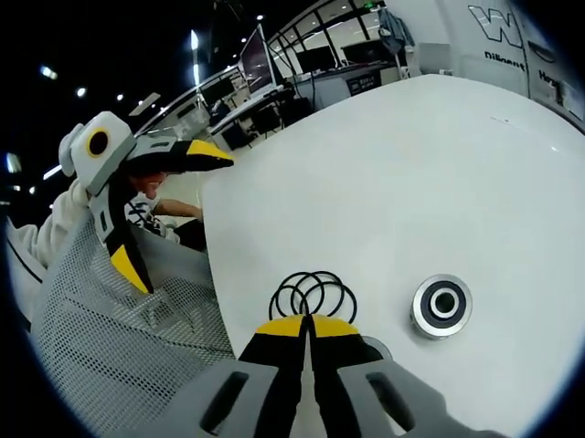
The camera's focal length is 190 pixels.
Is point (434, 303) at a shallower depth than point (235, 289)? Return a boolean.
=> True
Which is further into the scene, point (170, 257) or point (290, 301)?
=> point (170, 257)
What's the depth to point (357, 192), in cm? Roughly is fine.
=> 21
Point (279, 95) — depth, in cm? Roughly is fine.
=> 51
